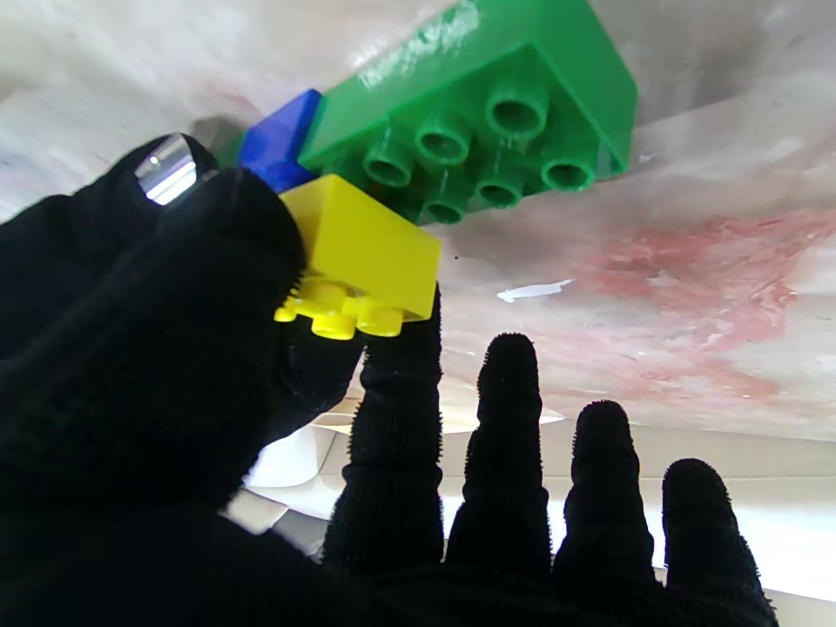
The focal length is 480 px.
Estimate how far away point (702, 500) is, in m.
0.130
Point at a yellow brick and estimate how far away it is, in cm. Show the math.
Position in the image: (361, 252)
Endpoints: (356, 331), (361, 191)
Size in the image = √((361 - 356)² + (331 - 191)²) = 140 px
Real size ≈ 3.0 cm
Distance from the camera = focal length × real size / size in the image = 480 × 3.0 / 140 = 10.3 cm
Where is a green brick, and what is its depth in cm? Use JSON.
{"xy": [478, 113], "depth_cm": 8.1}
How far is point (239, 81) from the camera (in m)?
0.109
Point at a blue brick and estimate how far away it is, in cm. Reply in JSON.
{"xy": [279, 144], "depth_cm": 10.6}
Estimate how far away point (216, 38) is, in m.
0.099
